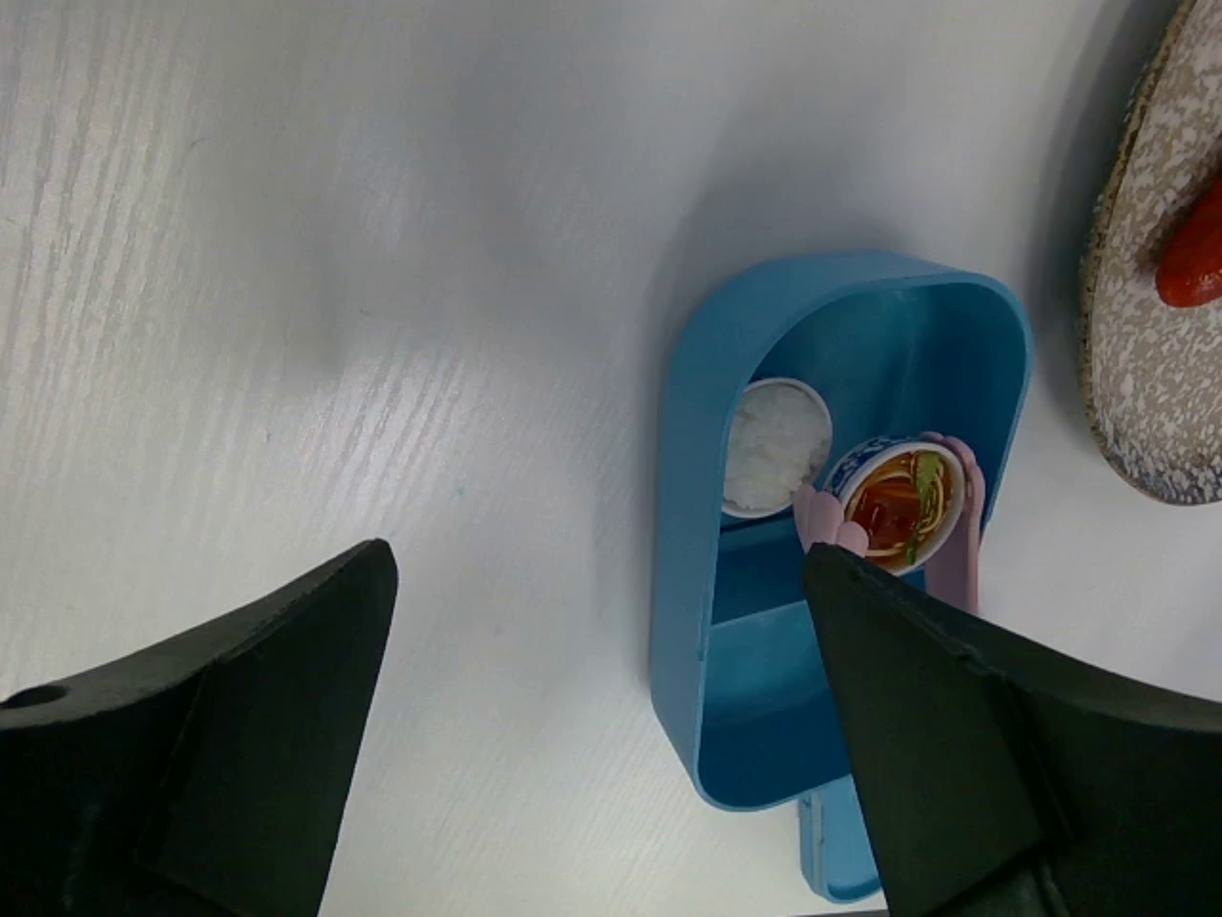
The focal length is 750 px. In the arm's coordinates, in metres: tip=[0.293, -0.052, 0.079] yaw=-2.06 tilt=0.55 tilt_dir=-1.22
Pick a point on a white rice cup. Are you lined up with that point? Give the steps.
White rice cup: pixel (774, 446)
Where the gripper would land: (511, 428)
Gap right in the picture ~ 0.068 m
Gap up in the picture ~ -0.004 m
Picture right, in the arm's axes = (cos(yaw), sin(yaw)) = (cos(-2.06), sin(-2.06)) = (-0.470, -0.883)
Picture up, in the arm's axes = (-sin(yaw), cos(yaw)) = (0.883, -0.470)
Move = gap right * picture right + gap up * picture up = 0.068 * (-0.470, -0.883) + (-0.004) * (0.883, -0.470) = (-0.035, -0.058) m
New position = tip + move = (0.293, -0.052) + (-0.035, -0.058) = (0.258, -0.110) m
Distance to move = sqrt((-0.035)**2 + (-0.058)**2) = 0.068 m
Lined up (within 0.02 m)? 0.068 >= 0.02, so no
